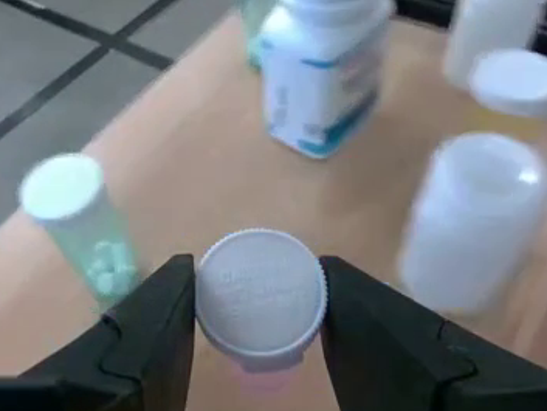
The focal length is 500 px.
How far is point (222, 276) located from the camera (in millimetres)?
100

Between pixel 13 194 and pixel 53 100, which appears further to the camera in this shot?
pixel 53 100

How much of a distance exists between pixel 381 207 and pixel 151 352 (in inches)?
6.47

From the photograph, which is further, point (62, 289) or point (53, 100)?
point (53, 100)

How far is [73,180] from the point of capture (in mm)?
154

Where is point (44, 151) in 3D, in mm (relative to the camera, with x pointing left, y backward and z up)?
(764, -1593, 180)

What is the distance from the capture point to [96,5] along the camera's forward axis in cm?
210.3

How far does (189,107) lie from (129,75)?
65.95 inches

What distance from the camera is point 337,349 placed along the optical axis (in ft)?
0.31

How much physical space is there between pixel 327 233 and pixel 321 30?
7.9 cm

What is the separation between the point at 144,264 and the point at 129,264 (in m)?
0.01

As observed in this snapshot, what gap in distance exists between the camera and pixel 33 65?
1872mm

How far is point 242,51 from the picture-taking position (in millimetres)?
284

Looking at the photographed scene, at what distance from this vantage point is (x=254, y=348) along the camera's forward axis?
0.308 ft

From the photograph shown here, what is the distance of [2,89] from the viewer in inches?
71.06

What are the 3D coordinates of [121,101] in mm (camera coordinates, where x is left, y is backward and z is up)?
(536, -1712, 366)

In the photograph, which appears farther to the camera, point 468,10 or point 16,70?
point 16,70
